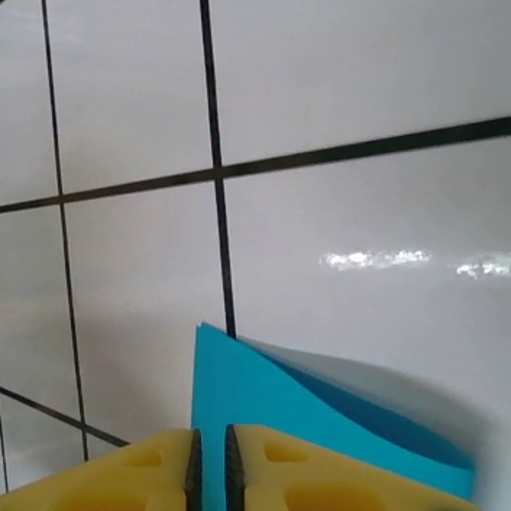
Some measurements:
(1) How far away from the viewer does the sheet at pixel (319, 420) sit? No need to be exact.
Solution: 15 cm
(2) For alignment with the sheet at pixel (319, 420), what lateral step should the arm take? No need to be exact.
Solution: 3 cm right
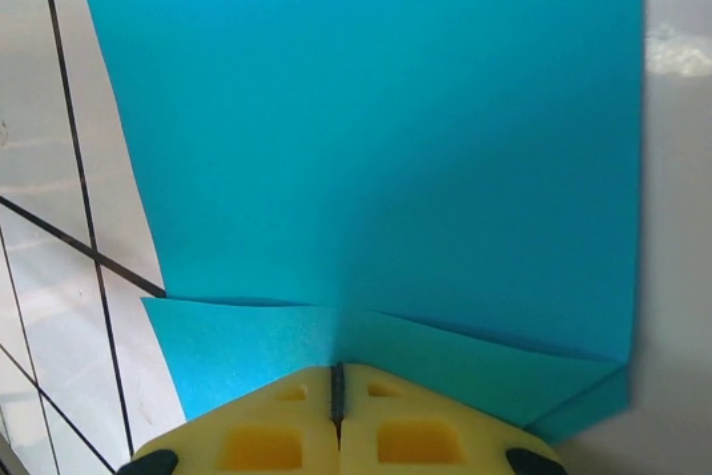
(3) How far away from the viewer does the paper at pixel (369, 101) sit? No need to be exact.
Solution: 7 cm
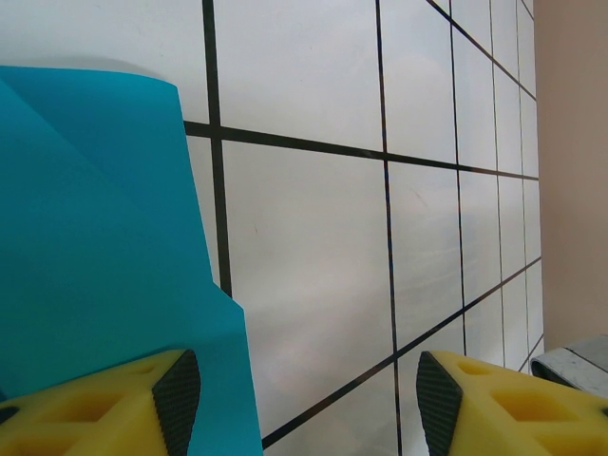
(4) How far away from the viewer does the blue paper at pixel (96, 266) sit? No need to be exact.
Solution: 8 cm
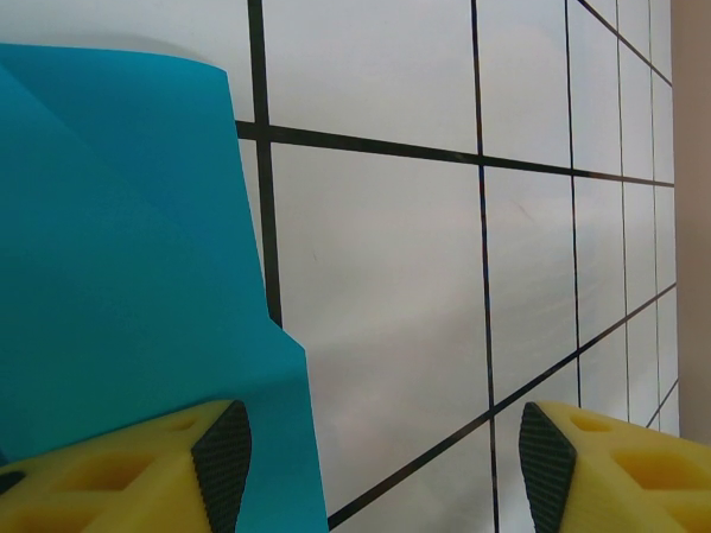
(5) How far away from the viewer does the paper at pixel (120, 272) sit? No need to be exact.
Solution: 8 cm
